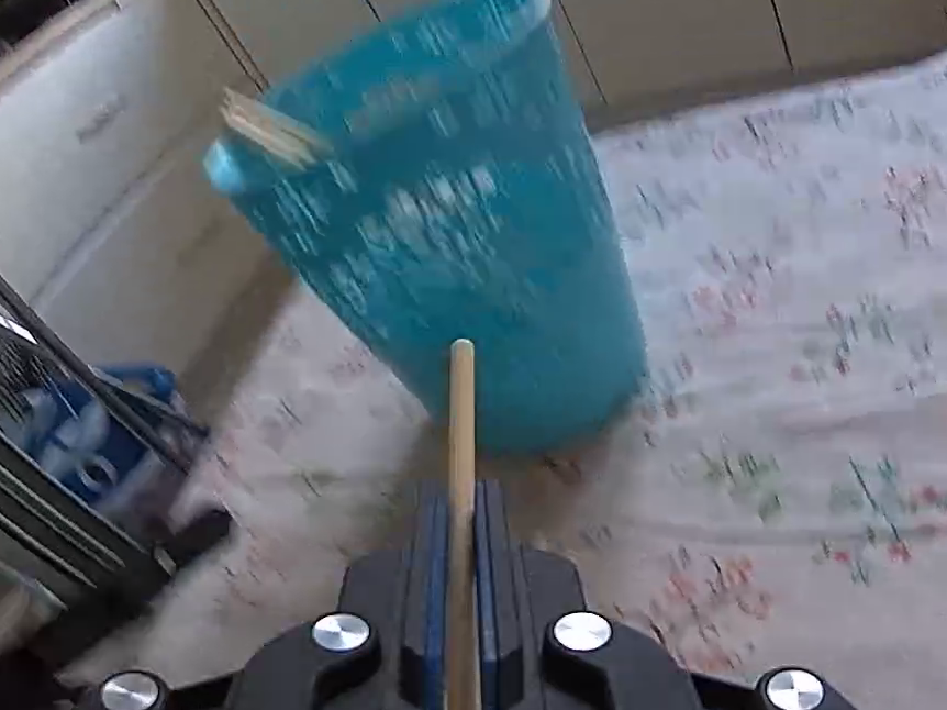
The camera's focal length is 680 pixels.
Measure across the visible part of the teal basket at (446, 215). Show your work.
Physical span ≈ 11.2 cm
Opposite edges: (301, 280), (607, 192)
Span in pixels = √((607 − 301)² + (280 − 192)²) = 318 px
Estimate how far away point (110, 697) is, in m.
0.06
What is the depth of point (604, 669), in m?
0.07
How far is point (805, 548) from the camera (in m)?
0.19
